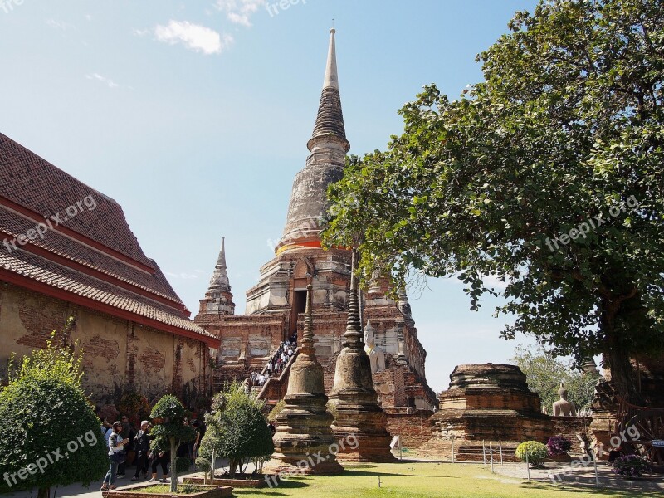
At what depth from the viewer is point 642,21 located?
10320mm

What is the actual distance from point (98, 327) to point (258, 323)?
13.3 meters

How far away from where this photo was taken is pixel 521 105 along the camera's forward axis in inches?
386

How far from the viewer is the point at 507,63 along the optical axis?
456 inches

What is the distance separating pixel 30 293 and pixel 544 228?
11.6 meters

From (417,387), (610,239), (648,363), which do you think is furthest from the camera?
(417,387)

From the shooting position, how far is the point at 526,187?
845 cm

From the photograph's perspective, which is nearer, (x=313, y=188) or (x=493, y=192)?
(x=493, y=192)

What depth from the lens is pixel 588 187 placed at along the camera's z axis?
864 centimetres

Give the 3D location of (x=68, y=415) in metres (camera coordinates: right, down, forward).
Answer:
(-2.91, 1.84, 6.27)

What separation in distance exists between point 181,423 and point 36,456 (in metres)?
2.33

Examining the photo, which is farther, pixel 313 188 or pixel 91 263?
pixel 313 188

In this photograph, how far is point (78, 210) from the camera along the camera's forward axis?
751 inches

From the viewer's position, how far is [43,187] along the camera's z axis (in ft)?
58.2

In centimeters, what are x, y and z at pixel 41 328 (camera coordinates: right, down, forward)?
(-701, 191, 1366)

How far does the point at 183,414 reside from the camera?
26.1ft

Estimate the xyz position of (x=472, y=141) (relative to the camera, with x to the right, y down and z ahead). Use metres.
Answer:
(2.29, -1.75, 9.23)

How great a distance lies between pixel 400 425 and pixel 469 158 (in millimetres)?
10905

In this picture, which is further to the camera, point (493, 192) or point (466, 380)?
point (466, 380)

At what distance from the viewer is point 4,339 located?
12.7 metres

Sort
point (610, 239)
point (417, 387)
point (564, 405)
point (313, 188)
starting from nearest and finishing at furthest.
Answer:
1. point (610, 239)
2. point (564, 405)
3. point (417, 387)
4. point (313, 188)

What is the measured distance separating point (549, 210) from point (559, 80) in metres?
3.52

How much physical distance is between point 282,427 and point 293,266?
66.6 ft
